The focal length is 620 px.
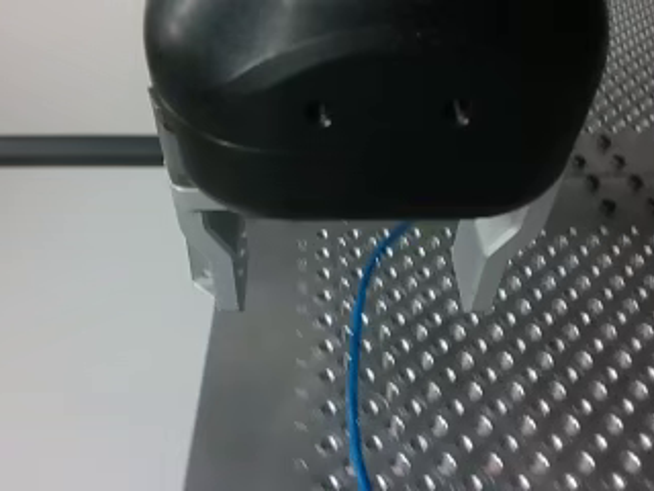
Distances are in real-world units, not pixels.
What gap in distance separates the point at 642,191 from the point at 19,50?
158.1 centimetres

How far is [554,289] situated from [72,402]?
0.273 meters

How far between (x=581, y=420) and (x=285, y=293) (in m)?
0.165

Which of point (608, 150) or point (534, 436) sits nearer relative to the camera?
point (534, 436)

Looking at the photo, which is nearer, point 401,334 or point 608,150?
point 401,334

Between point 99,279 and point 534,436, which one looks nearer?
point 534,436

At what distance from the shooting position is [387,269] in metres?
0.374

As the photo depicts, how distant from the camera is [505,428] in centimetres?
28.5

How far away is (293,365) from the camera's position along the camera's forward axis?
313 mm

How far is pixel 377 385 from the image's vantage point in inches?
11.94

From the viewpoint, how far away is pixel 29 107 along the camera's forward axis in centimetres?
167.1

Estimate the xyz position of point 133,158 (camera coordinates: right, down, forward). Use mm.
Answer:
(-171, -77, 548)

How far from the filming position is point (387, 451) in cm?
27.4

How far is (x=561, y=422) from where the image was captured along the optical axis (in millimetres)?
289

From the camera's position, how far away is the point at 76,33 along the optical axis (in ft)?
5.110

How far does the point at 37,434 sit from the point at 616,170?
16.49 inches

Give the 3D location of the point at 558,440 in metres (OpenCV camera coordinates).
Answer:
(0.104, 0.088, 0.280)

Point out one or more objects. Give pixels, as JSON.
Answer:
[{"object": "cable", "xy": [354, 348]}]
